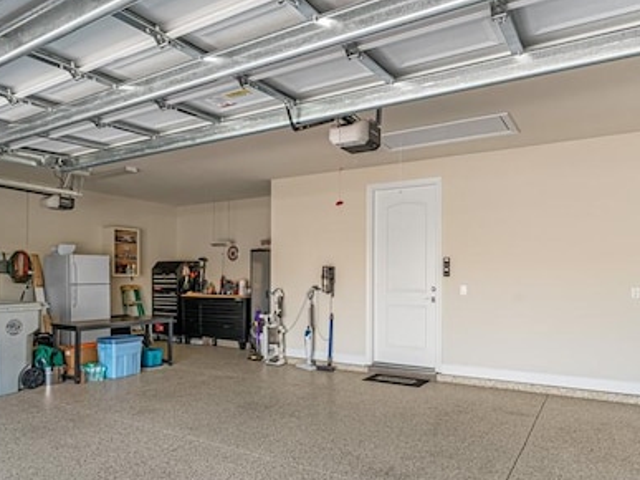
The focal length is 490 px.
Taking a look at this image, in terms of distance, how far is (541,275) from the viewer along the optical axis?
558 cm

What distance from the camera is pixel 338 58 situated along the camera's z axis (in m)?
2.88

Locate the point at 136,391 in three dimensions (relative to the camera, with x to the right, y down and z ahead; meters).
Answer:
(-2.06, 1.70, 5.28)

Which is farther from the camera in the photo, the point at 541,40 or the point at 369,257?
the point at 369,257

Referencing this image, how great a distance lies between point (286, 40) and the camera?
2.49 m

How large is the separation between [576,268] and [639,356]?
1.04 meters

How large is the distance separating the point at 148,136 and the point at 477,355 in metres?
4.35

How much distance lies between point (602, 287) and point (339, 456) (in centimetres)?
349

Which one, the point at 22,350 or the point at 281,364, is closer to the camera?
the point at 22,350

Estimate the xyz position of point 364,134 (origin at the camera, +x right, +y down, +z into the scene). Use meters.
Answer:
(0.30, -0.71, 3.48)

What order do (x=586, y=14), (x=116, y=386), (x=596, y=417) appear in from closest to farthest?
(x=586, y=14)
(x=596, y=417)
(x=116, y=386)

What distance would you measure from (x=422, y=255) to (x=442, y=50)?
379 centimetres

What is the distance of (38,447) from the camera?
3503mm

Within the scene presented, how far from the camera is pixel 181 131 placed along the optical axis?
160 inches

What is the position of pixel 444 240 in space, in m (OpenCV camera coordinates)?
(1.51, 0.03, 6.17)

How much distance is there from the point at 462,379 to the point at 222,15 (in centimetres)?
495

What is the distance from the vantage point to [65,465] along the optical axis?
3177 millimetres

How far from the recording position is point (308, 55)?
257 centimetres

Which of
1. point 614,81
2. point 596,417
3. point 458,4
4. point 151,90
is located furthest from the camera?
point 596,417

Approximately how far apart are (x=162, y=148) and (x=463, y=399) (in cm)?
388

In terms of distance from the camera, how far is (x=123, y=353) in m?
6.07

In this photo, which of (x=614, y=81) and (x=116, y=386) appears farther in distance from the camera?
(x=116, y=386)

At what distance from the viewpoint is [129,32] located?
8.48 ft
